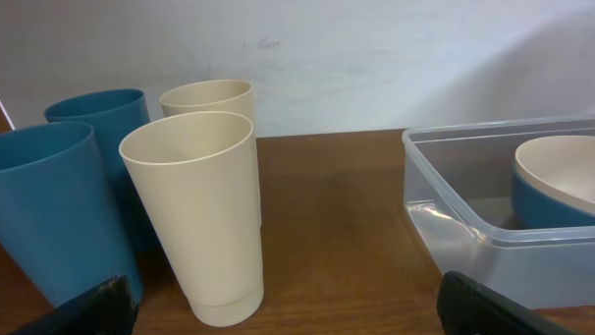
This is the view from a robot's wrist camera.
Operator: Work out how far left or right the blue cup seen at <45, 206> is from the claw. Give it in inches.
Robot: left: 6.4
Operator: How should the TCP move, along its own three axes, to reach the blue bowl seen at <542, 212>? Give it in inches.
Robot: right: 9.1; down: 3.3; forward: 6.9
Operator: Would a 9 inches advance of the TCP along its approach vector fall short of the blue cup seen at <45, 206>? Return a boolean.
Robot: False
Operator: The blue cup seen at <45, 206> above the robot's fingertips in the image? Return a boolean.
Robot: True
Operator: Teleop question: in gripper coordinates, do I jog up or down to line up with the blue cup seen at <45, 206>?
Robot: down
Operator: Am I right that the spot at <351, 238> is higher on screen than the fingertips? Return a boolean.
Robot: True
